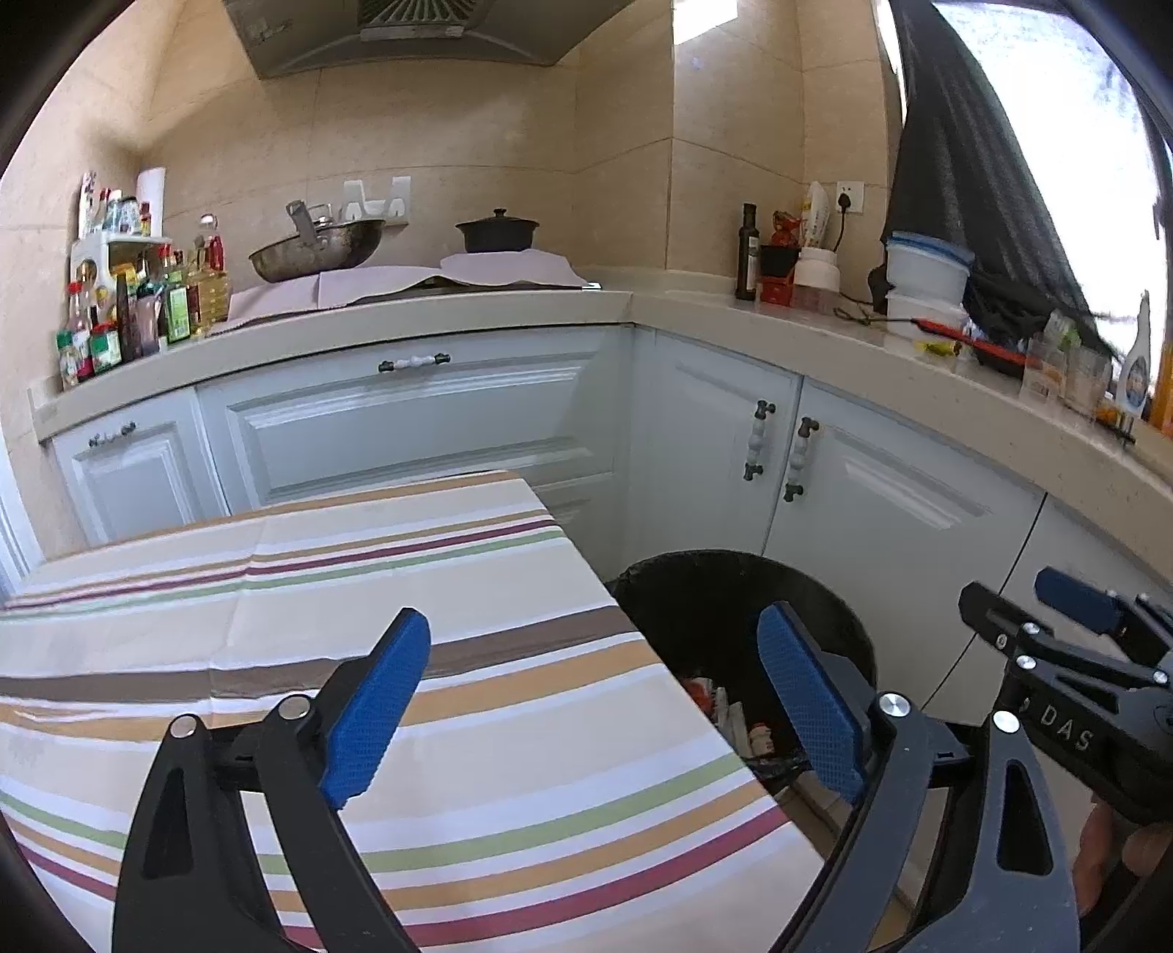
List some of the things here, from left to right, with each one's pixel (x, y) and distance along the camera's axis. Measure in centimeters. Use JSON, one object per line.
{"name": "metal wok", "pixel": [324, 244], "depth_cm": 64.1}
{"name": "black cooking pot", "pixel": [501, 232], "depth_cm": 85.1}
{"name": "black trash bin", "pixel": [699, 611], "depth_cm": 49.8}
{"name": "dark glass bottle", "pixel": [748, 235], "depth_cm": 84.9}

